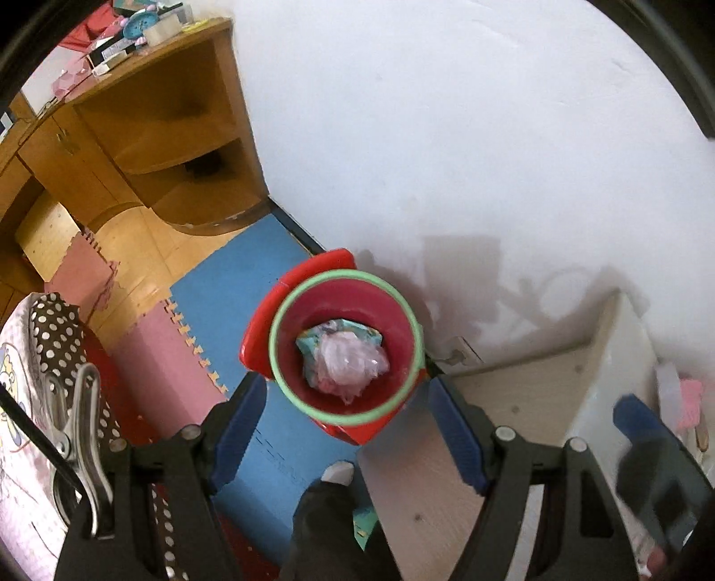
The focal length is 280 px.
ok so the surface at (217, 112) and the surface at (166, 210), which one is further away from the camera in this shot That would be the surface at (166, 210).
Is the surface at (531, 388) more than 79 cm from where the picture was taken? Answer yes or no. no
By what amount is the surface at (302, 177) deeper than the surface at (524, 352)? It's 21.8 cm farther away.
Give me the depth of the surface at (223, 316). It's roughly 91.6 cm from the lens.
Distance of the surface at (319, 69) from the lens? 31.5 cm, roughly.
